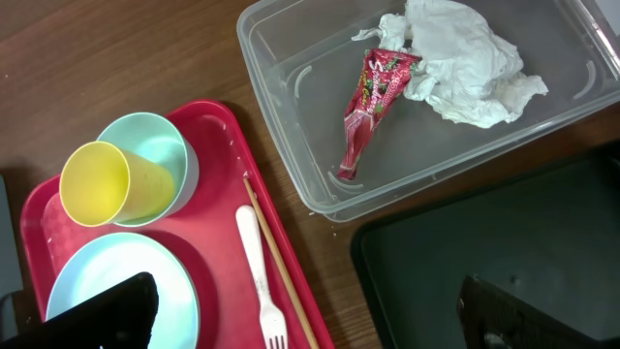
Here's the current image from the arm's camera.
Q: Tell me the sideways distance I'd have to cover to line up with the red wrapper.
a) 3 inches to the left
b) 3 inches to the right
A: b) 3 inches to the right
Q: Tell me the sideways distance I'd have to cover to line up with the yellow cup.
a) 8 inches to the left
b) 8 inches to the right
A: a) 8 inches to the left
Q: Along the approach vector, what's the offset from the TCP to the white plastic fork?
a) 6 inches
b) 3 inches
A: a) 6 inches
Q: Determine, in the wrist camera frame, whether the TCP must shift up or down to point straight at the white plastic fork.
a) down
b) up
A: a) down
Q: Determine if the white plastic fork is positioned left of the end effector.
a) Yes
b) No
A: a) Yes
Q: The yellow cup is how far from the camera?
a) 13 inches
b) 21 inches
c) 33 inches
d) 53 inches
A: a) 13 inches
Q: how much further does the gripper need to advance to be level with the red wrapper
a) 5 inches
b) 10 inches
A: b) 10 inches
